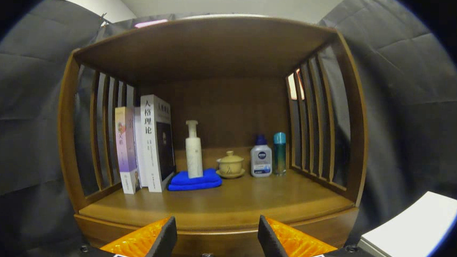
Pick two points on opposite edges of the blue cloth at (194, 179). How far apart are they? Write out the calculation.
Physical size ≈ 12.7 cm
Endpoints: (169, 182), (219, 177)
Apparent size = √((219 - 169)² + (182 - 177)²) = 50 px
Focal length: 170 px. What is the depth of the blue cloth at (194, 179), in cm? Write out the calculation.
Distance = focal length · physical size / apparent size = 170 · 12.7 / 50 = 43.2 cm
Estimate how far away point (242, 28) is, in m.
0.246
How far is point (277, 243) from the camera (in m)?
0.096
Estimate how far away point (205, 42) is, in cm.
29.7
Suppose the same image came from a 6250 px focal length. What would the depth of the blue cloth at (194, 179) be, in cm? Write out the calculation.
Distance = focal length · physical size / apparent size = 6250 · 12.7 / 50 = 1587.5 cm
